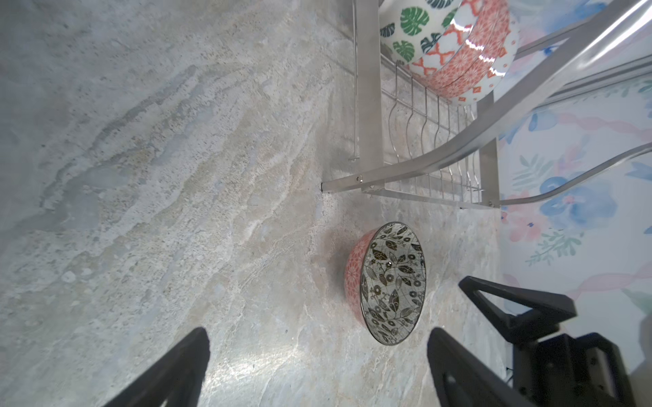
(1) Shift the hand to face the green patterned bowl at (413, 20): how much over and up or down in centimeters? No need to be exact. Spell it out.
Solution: right: nine centimetres / up: fourteen centimetres
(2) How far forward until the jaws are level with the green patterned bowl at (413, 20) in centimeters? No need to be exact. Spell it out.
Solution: twenty-one centimetres
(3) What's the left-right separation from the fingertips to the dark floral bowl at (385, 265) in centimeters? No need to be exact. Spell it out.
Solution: right: nine centimetres
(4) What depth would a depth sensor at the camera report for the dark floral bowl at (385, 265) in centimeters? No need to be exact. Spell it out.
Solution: thirty centimetres
